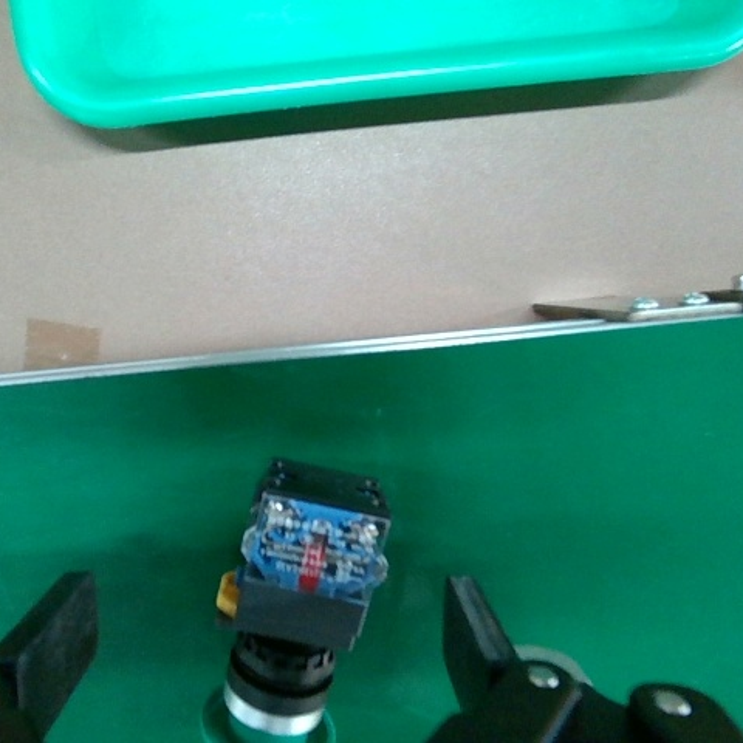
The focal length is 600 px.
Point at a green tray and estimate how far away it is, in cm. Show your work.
Location: (116, 62)
Edge pixels: (22, 63), (717, 63)
Apparent size = 717 - 22 = 695 px
Real size ~ 23.0 cm
Distance from the camera = focal length * real size / apparent size = 600 * 23.0 / 695 = 19.9 cm
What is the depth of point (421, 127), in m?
0.223
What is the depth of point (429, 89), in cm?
19.8
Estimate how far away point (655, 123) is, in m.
0.222
